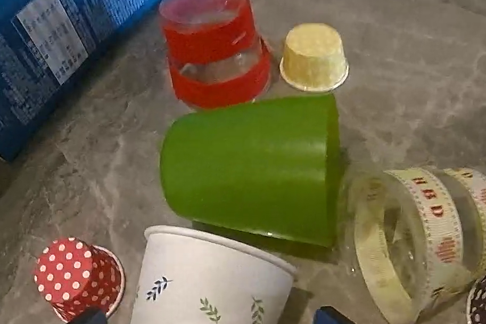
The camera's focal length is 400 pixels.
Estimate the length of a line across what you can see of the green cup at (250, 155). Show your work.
Physical size ≈ 6.3 cm
Edge pixels: (246, 103), (257, 233)
Size in pixels = sqrt((257 - 246)^2 + (233 - 103)^2) = 130 px
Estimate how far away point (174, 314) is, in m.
0.148
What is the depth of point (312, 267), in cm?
20.8
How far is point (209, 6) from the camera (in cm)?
21.8
